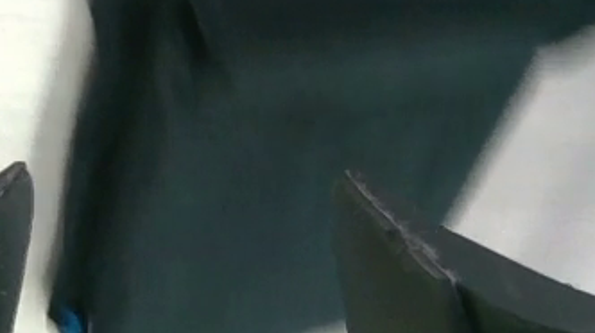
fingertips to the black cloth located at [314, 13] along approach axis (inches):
4.9
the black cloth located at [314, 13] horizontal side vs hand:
right
